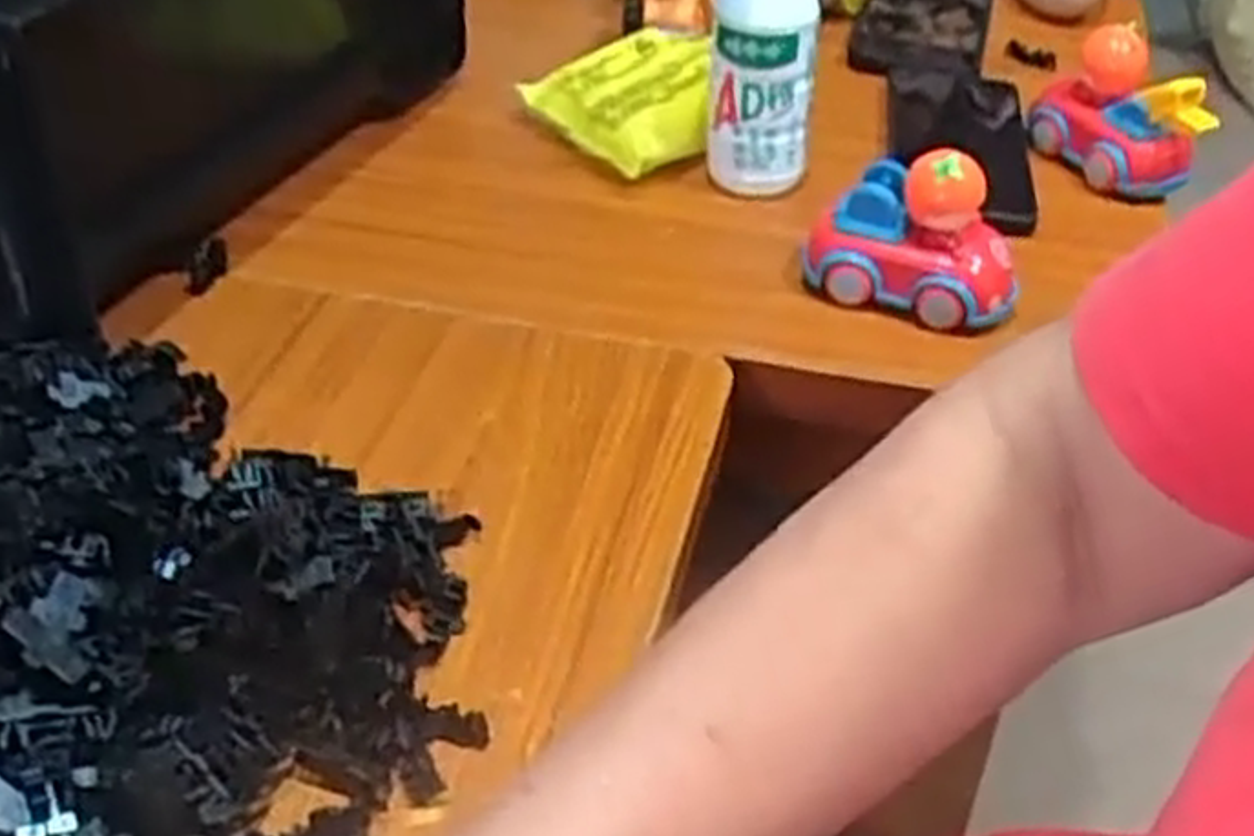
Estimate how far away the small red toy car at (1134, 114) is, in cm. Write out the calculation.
Edge pixels: (1050, 83), (1185, 185)
Actual size ≈ 9.1 cm
Size in pixels = √((1185 − 1050)² + (185 − 83)²) = 169 px
Focal length ≈ 1360 px
Distance = focal length × actual size / size in pixels = 1360 × 9.1 / 169 = 73.2 cm
